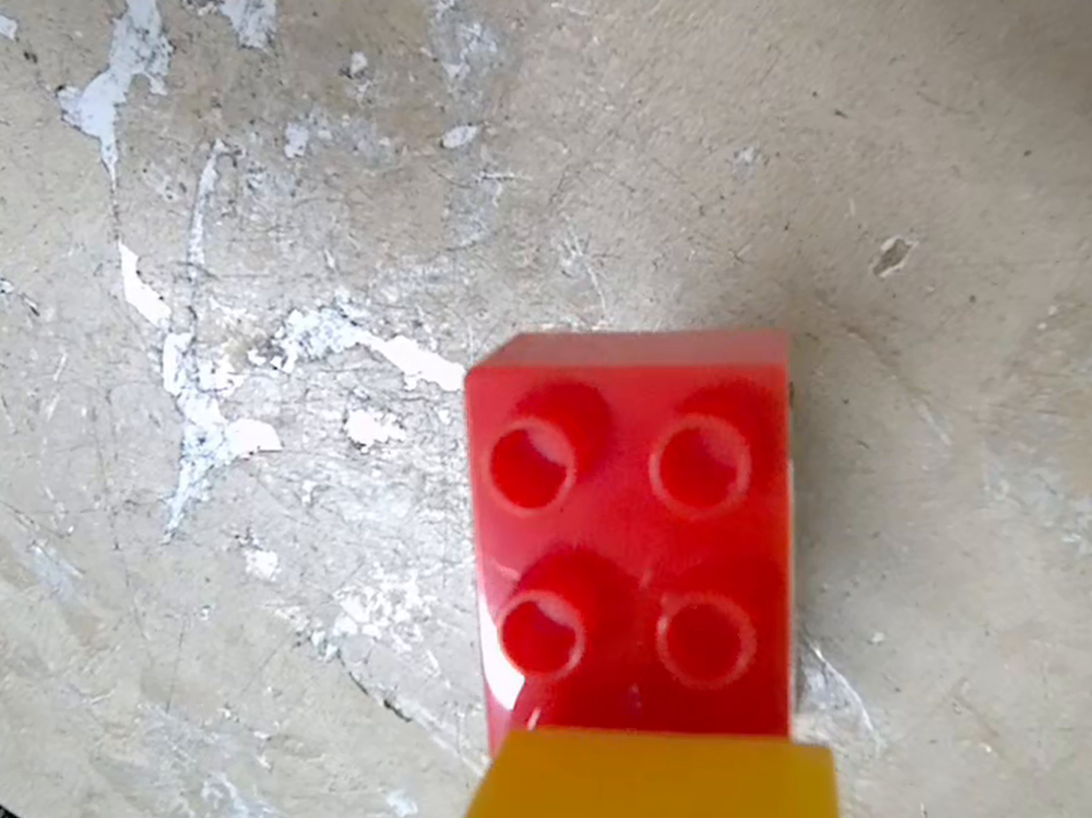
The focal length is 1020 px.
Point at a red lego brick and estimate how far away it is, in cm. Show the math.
Location: (628, 428)
Opposite edges: (476, 543), (791, 528)
Span in pixels = √((791 - 476)² + (543 - 528)²) = 315 px
True span ≈ 3.2 cm
Distance from the camera = focal length · true span / span in pixels = 1020 · 3.2 / 315 = 10.4 cm
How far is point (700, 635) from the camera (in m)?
0.10
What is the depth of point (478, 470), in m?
0.10
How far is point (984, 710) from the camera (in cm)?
24.1
